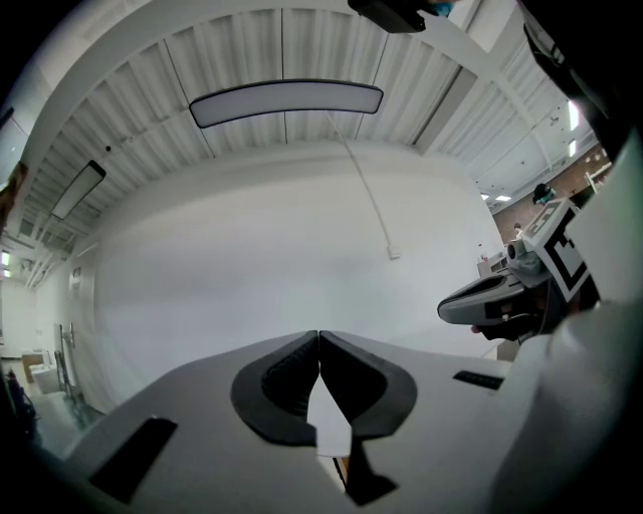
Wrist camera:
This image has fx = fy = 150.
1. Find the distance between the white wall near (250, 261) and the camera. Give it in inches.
Somewhere near 31.9 inches.
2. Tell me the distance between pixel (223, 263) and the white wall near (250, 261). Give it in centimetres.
Close to 17.3 centimetres.
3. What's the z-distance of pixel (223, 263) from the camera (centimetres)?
It's about 79.9 centimetres away.
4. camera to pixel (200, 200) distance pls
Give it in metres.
Around 0.910 metres.
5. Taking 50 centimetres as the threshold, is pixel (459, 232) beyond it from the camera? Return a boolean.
True
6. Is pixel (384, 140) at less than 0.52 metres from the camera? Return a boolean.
False
